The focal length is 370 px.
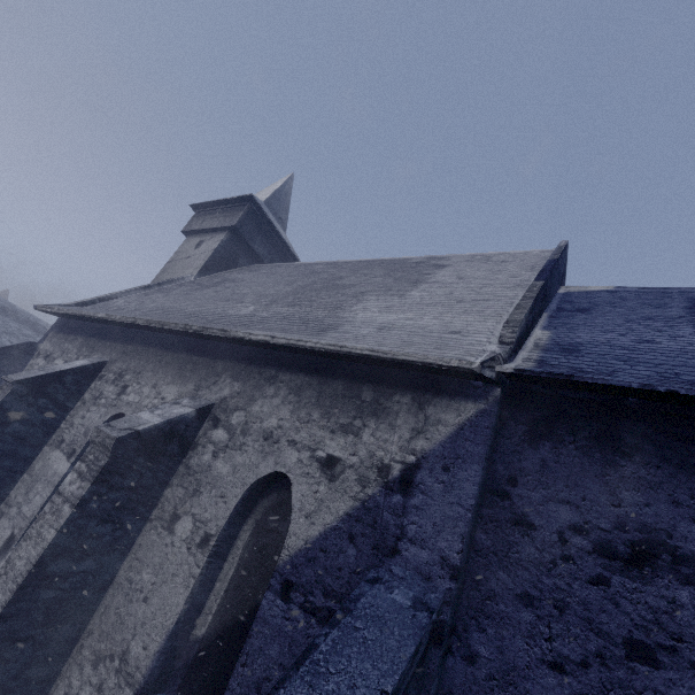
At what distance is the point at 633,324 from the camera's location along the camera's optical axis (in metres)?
5.66

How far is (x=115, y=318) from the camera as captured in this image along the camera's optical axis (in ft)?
27.7

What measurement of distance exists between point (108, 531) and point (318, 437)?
3.14 metres

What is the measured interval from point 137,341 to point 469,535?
8133mm

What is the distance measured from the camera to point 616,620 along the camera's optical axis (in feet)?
10.0

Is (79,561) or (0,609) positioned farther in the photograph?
(79,561)

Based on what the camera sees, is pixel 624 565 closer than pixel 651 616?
No

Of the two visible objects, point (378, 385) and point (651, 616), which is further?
point (378, 385)

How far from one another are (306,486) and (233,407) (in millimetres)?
2047

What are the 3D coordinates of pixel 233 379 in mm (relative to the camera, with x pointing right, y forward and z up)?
(-1955, 6343, -546)

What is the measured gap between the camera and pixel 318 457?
4751mm

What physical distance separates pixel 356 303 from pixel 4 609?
655 centimetres

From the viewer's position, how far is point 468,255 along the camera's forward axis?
10.9 metres

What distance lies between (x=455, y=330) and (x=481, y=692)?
392 centimetres

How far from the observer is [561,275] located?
358 inches

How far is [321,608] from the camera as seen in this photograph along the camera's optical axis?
3.78m

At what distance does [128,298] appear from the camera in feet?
40.9

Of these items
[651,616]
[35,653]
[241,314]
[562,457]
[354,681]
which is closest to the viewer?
[354,681]

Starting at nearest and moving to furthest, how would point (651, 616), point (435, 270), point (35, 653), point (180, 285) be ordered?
1. point (651, 616)
2. point (35, 653)
3. point (435, 270)
4. point (180, 285)

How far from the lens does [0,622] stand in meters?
4.18

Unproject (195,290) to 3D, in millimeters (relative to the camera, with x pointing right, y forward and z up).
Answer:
(-5005, 12150, 1909)

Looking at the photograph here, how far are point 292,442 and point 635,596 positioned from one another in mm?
3818

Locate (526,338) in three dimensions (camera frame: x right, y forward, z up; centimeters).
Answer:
(265, 542, 14)
